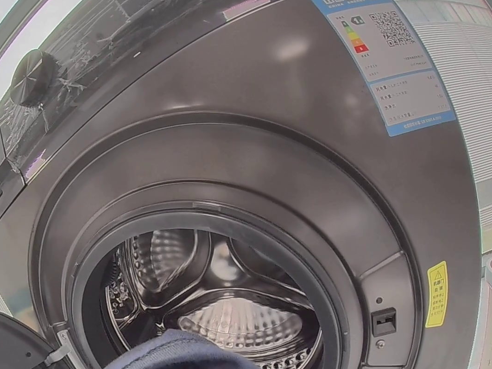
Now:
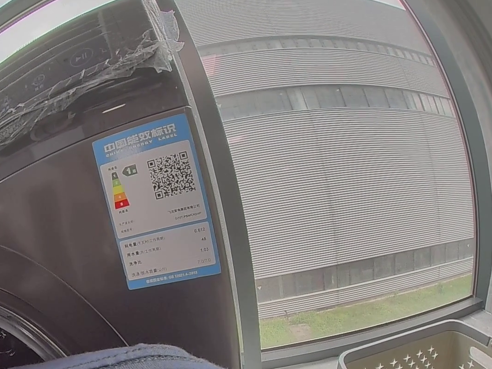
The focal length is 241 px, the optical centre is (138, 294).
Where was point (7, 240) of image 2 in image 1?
[217, 103]
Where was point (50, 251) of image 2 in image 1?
[287, 103]
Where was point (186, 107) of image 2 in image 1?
moved
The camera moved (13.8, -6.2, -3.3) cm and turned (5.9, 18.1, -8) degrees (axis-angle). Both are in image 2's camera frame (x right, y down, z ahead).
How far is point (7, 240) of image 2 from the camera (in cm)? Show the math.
In image 1: (217, 103)
Lens distortion: too large to triangulate
Depth by eye ≈ 19.1 cm
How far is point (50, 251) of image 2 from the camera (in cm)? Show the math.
In image 1: (287, 103)
Lens distortion: too large to triangulate
Depth by eye ≈ 18.3 cm
